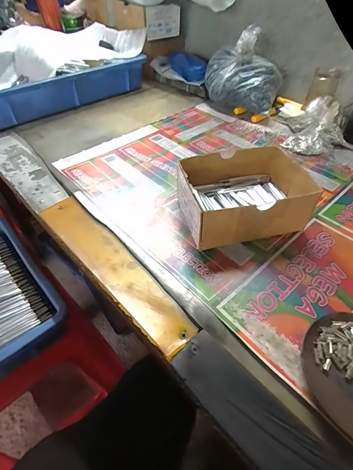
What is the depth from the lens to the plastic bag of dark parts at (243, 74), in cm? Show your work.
Opposite edges: (254, 24), (254, 113)
True size across the line of sight ~ 20.4 cm
Size in pixels = 113 - 24 = 89 px
Focal length ~ 270 px
Distance = focal length * true size / size in pixels = 270 * 20.4 / 89 = 61.9 cm
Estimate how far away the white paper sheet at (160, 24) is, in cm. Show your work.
Opposite edges: (162, 4), (162, 39)
True size across the line of sight ~ 9.1 cm
Size in pixels = 39 - 4 = 35 px
Distance = focal length * true size / size in pixels = 270 * 9.1 / 35 = 70.2 cm
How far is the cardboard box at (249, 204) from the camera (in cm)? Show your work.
Opposite edges: (180, 210), (317, 183)
True size across the line of sight ~ 19.6 cm
Size in pixels = sqrt((317 - 180)**2 + (210 - 183)**2) = 140 px
Distance = focal length * true size / size in pixels = 270 * 19.6 / 140 = 37.8 cm
